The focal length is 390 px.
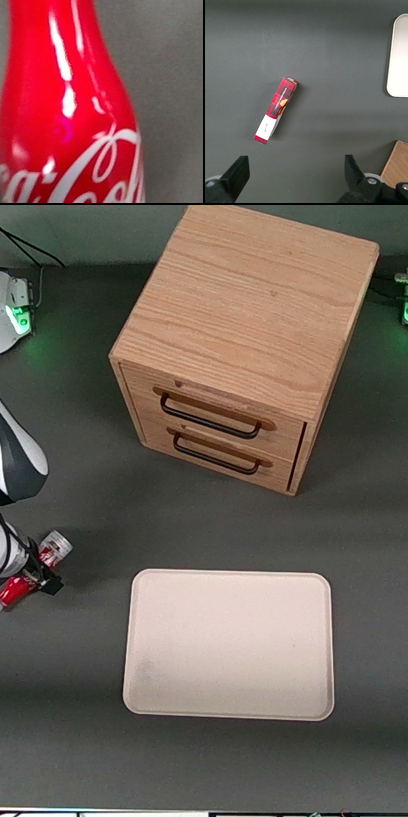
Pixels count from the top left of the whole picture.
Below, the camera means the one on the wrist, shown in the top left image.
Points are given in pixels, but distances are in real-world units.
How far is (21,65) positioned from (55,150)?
28mm

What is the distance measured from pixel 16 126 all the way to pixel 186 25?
0.267 ft

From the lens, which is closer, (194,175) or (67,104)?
(67,104)

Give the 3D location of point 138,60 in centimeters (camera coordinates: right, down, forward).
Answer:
(1.4, -1.6, 15.6)

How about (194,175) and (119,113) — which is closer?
(119,113)

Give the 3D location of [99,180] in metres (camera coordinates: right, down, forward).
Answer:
(-0.001, 0.024, 0.116)

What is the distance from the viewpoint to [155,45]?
0.513ft

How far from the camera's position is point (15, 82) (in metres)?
0.118

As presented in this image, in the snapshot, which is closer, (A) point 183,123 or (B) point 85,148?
(B) point 85,148

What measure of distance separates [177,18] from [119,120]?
59 millimetres

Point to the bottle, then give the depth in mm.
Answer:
(67, 150), 112 mm

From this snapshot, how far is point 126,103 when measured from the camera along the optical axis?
4.95 inches

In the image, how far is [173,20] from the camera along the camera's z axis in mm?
155

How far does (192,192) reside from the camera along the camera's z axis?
173 millimetres

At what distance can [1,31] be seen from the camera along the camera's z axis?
0.146 meters

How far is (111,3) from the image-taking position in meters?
0.150

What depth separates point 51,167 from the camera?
112 millimetres

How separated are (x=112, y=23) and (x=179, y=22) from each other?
27 mm
